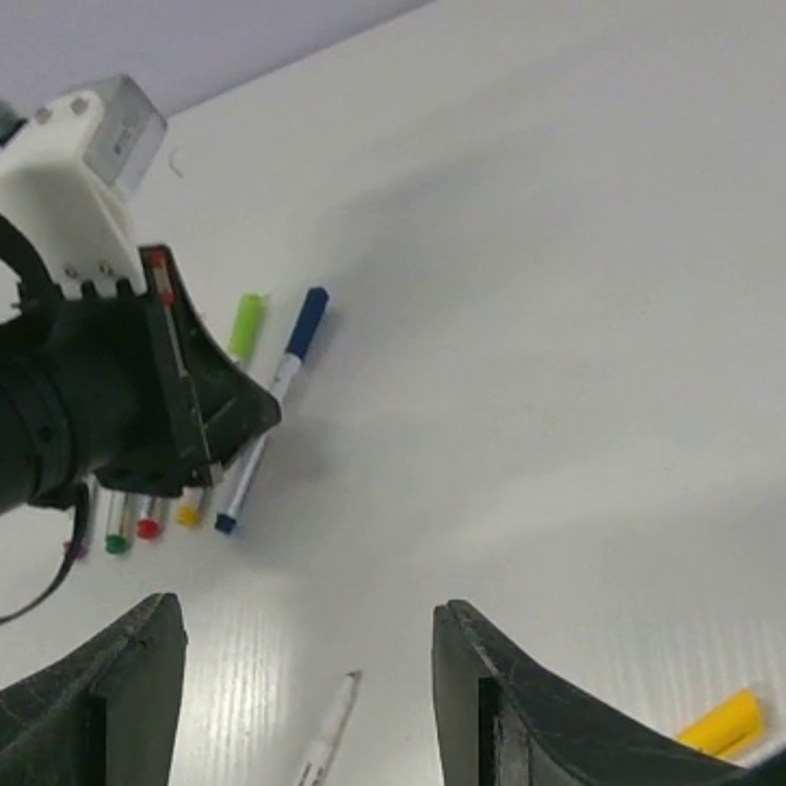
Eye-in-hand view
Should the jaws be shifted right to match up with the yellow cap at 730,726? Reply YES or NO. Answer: YES
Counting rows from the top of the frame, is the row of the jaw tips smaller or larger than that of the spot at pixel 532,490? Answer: larger
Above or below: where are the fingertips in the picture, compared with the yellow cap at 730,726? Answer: above
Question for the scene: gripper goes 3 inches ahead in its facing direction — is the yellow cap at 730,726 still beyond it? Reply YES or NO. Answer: NO
